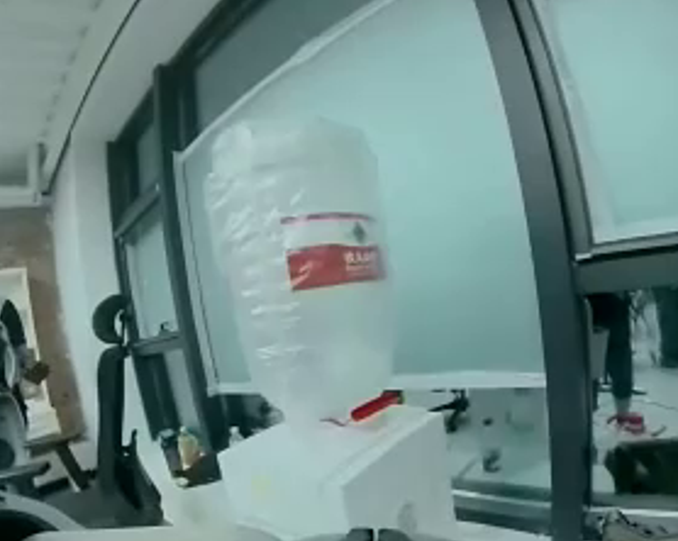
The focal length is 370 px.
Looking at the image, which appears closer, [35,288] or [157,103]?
[157,103]

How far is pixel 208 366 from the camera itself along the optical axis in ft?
5.958

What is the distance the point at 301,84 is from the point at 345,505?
4.483ft

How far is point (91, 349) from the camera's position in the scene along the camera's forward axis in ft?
7.520

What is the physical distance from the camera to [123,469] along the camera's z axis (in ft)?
3.447

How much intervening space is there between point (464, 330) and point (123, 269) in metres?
2.419

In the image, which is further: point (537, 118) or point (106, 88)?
point (106, 88)

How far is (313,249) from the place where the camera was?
504 mm

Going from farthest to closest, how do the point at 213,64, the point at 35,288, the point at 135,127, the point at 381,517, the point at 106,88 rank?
the point at 35,288, the point at 135,127, the point at 106,88, the point at 213,64, the point at 381,517

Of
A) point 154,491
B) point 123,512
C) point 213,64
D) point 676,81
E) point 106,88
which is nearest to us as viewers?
point 676,81

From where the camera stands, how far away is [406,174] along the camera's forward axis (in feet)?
3.454

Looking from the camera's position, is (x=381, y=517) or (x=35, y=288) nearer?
(x=381, y=517)

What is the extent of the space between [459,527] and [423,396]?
0.417 metres

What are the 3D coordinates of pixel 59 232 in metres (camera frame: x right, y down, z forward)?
(-2.317, -0.399, 2.784)

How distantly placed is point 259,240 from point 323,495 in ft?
1.140

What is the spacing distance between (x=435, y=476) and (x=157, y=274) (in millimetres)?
2099

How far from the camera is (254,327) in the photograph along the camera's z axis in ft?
1.700

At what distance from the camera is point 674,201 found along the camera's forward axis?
616mm

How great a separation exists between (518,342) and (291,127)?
2.348 ft

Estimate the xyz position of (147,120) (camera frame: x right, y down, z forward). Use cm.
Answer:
(-128.3, -104.1, 238.3)

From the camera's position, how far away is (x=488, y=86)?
34.72 inches

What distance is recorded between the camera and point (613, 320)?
761 millimetres

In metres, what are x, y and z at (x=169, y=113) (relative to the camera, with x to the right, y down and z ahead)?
(-0.940, -0.896, 1.989)
